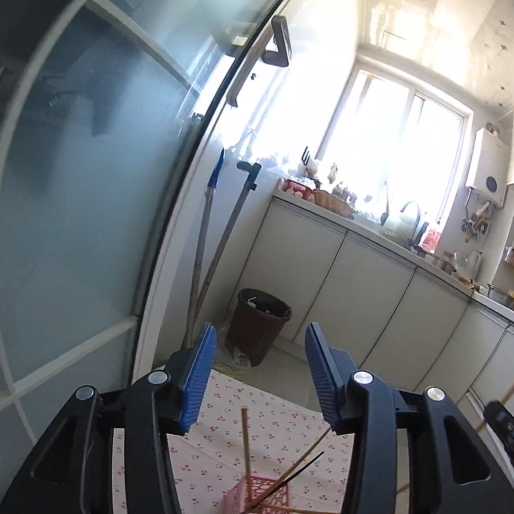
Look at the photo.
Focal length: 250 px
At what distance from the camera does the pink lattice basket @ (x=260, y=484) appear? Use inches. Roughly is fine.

11 in

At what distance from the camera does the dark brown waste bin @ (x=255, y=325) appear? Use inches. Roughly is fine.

41 in

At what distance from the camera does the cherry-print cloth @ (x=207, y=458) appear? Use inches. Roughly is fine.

14 in

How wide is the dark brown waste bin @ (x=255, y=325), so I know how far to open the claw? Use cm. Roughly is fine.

21 cm

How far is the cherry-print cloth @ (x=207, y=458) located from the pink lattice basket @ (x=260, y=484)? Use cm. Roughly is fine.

13 cm

